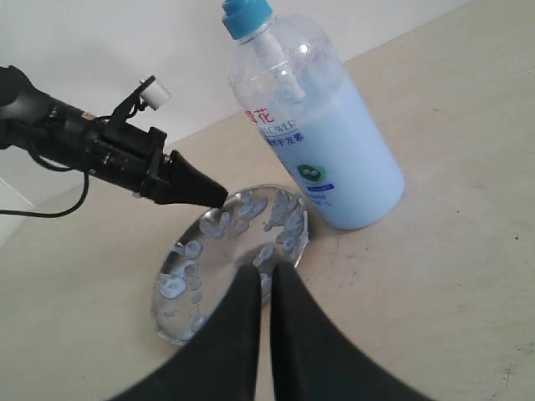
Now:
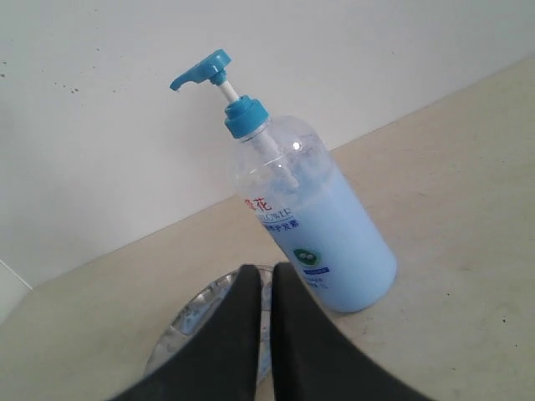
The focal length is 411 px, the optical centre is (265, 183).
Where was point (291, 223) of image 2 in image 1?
[295, 137]
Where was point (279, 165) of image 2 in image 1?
[284, 72]
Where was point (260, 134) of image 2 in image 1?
[262, 34]
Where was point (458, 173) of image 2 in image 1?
[477, 86]
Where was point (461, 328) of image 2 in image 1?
[470, 245]
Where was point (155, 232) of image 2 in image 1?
hidden
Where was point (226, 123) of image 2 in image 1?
[224, 20]
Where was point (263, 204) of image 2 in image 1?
[265, 115]
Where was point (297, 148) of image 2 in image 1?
[304, 51]
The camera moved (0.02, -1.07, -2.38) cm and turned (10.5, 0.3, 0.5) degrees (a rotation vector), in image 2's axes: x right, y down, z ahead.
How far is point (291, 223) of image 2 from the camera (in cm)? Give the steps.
In image 1: (295, 137)
Lens distortion: small
Without the rotation = (295, 137) rotated by (-10.5, -0.3, -0.5) degrees = (293, 212)
Disparity in y = 212 - 223 = -11 px
Pixels from centre = 212 - 183 = 29 px
Depth = (focal length * move down - pixels from centre * move ahead) / disparity = (411 * (-1.07) - 29 * (-2.38)) / (-11) = (-439.77 - (-69.02)) / (-11) = -370.75 / (-11) = 33.7 cm
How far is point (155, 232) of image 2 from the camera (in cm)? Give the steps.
In image 1: hidden, so can't triangulate
Depth ~ 89.4 cm
